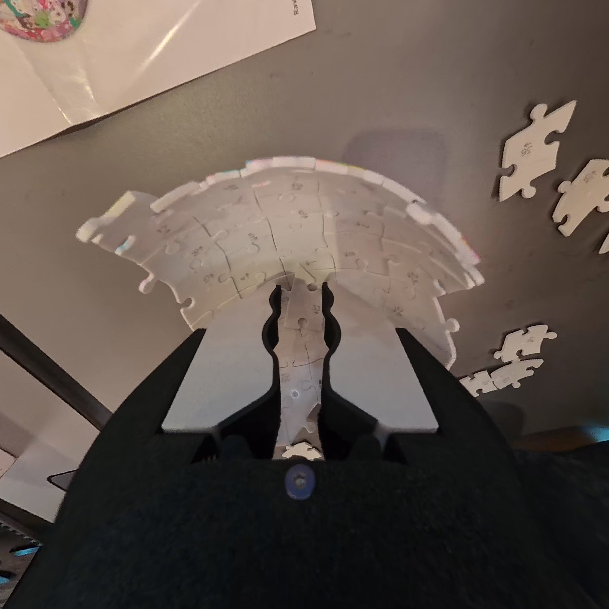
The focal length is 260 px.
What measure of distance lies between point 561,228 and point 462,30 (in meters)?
0.111

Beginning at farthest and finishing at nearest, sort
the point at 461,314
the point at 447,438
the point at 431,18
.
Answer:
the point at 461,314, the point at 431,18, the point at 447,438

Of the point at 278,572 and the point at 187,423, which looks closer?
the point at 278,572

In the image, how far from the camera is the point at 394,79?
106 millimetres

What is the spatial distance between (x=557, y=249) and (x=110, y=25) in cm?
23.8

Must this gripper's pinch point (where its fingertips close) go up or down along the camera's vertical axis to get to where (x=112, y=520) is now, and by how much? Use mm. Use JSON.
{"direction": "down", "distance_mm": 49}

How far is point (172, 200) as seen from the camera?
66mm

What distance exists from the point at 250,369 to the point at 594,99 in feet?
0.613

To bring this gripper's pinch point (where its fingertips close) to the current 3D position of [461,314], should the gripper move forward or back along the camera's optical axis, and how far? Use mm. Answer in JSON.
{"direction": "forward", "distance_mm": 29}

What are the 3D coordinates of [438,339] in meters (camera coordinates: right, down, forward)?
(0.055, 0.014, 0.106)

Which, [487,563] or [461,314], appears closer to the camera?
[487,563]

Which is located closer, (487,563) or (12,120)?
(487,563)

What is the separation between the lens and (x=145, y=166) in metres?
0.117

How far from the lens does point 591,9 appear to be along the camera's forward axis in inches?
3.89

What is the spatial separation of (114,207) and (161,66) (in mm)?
84

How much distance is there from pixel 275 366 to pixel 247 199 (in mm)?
54

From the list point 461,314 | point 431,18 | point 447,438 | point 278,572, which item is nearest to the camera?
point 278,572

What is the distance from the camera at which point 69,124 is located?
0.107m

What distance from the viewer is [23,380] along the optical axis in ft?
0.586

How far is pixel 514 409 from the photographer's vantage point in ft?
0.756

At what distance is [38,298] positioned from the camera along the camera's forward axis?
148mm

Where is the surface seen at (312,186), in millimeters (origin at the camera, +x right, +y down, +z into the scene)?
(2, -35, 75)

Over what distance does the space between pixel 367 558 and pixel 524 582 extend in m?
0.023

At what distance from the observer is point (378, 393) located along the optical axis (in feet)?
0.232

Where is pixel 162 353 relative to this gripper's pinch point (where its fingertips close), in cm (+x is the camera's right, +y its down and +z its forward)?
(-9.6, 4.3, 3.1)

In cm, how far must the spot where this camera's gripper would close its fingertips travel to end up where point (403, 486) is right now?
10.6

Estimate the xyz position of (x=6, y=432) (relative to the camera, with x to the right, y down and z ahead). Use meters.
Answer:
(-0.240, 0.103, 0.206)
